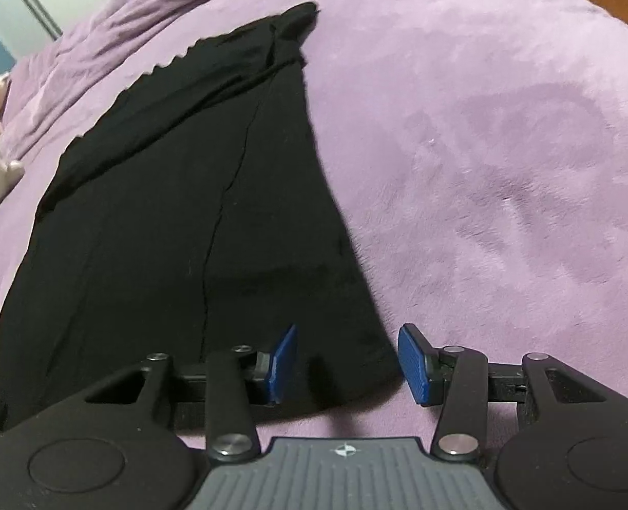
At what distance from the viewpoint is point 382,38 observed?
292 mm

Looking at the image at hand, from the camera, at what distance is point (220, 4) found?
65.4 cm

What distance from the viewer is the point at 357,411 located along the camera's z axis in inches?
6.22

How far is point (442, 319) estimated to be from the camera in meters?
0.161

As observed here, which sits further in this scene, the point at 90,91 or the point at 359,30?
the point at 90,91

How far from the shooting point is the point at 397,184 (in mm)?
200

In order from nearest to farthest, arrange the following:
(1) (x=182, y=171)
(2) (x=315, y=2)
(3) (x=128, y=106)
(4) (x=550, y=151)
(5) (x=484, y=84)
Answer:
(4) (x=550, y=151) < (5) (x=484, y=84) < (1) (x=182, y=171) < (2) (x=315, y=2) < (3) (x=128, y=106)

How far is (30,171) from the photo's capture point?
71.5 cm

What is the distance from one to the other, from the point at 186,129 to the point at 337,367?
0.944ft

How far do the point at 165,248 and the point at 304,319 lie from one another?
13.2 centimetres

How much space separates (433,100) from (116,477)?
24.2cm

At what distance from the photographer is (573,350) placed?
0.416 feet

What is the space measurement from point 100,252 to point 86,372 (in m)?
0.110

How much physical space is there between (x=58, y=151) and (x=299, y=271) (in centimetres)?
73.0

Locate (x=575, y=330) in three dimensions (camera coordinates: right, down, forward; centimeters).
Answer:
(10.8, 3.3, 13.0)

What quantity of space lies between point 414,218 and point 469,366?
11.5cm

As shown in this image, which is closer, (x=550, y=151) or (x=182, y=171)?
(x=550, y=151)

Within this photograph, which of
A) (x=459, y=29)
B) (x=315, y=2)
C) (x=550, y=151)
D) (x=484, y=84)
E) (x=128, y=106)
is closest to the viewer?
(x=550, y=151)

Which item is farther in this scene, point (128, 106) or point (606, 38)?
point (128, 106)

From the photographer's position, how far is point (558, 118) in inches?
6.86

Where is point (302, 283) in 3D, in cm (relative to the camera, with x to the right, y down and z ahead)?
(-0.6, 1.5, 19.5)

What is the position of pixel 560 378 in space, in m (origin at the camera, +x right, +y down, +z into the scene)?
(0.057, 0.030, 0.073)

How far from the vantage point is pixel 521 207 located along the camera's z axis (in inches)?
6.56
